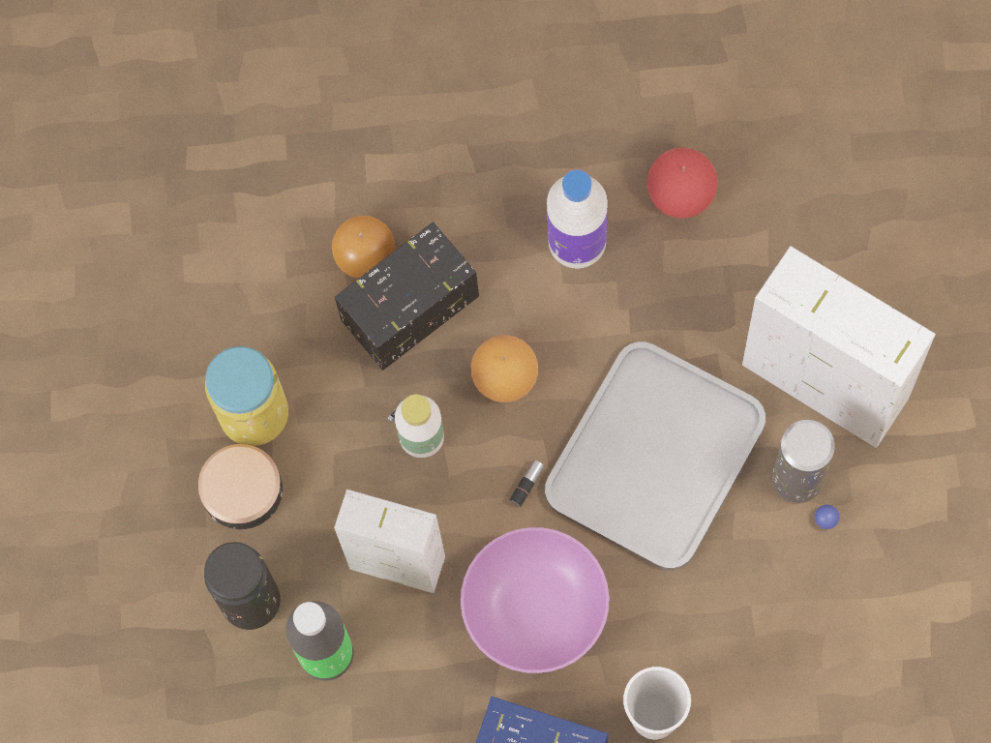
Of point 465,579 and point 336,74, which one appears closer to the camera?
point 465,579

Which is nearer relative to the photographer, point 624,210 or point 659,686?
point 659,686

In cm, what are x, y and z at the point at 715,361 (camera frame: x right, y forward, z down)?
(23.3, 273.5, -1.1)

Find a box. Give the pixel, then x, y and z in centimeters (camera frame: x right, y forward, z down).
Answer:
(407, 295), at (-9.1, 268.4, -7.9)

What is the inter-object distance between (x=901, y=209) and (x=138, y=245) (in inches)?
32.35

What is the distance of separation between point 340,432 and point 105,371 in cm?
26.2

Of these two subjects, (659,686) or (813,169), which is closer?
(659,686)

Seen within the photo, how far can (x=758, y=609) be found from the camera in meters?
2.654

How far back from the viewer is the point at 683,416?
2715 mm

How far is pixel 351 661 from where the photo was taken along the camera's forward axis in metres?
2.648

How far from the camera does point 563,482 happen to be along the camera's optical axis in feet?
8.852

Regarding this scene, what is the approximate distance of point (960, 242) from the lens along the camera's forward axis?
2766 mm

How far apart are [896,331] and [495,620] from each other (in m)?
0.508

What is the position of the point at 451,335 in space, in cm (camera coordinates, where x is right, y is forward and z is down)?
(-4.7, 275.3, -3.9)

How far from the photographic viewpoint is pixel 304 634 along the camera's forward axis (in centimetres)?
249.0

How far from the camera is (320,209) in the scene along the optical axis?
9.190 ft

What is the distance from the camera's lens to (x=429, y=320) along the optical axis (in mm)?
2714

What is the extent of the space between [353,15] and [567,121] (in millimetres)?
269
